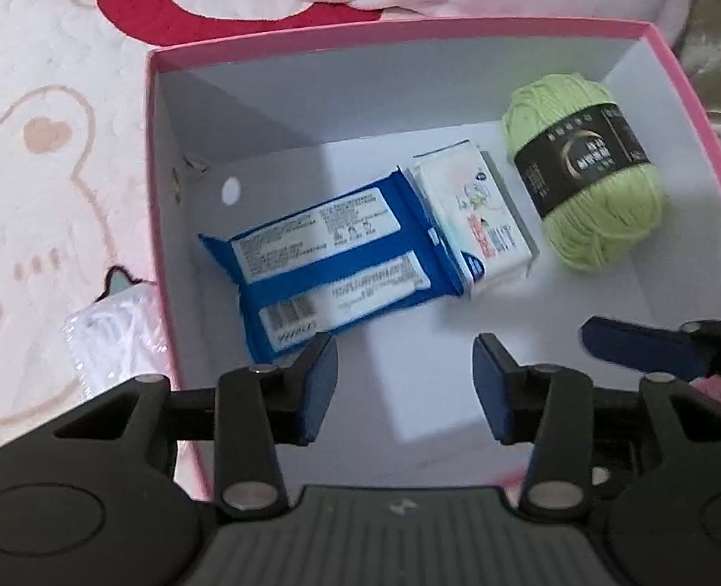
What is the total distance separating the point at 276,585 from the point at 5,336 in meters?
0.284

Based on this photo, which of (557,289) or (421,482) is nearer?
(421,482)

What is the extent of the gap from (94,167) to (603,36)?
12.34 inches

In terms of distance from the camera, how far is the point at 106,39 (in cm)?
29.5

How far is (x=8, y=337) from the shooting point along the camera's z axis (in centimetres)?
25.4

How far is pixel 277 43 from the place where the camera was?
20.7 centimetres

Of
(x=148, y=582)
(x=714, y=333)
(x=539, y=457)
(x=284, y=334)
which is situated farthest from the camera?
(x=284, y=334)

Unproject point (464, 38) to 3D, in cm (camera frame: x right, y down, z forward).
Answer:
(5.1, -12.6, 23.4)

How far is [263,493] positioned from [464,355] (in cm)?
23.7

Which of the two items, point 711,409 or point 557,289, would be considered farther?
point 557,289

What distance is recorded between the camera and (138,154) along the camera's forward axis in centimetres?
28.7

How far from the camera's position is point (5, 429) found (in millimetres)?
242

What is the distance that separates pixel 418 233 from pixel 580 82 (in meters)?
0.131

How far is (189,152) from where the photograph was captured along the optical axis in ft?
0.911

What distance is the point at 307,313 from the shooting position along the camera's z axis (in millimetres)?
260

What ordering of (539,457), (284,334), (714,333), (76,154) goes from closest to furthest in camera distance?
(539,457) < (714,333) < (284,334) < (76,154)

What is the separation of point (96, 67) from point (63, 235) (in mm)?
117

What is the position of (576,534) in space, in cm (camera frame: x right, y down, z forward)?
(2.6, 3.1, 5.5)

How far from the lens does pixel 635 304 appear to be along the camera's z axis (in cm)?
31.6

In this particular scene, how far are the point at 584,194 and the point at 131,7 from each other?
12.82 inches

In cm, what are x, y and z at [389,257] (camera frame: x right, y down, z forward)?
(1.6, -1.9, 27.8)

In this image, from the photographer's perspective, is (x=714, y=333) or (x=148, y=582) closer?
(x=148, y=582)

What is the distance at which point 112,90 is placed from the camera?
11.42 inches
